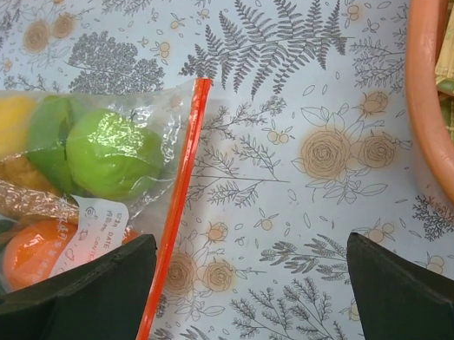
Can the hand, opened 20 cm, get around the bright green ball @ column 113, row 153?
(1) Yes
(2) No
(1) Yes
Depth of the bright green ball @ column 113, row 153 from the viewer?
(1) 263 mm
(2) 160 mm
(1) 263 mm
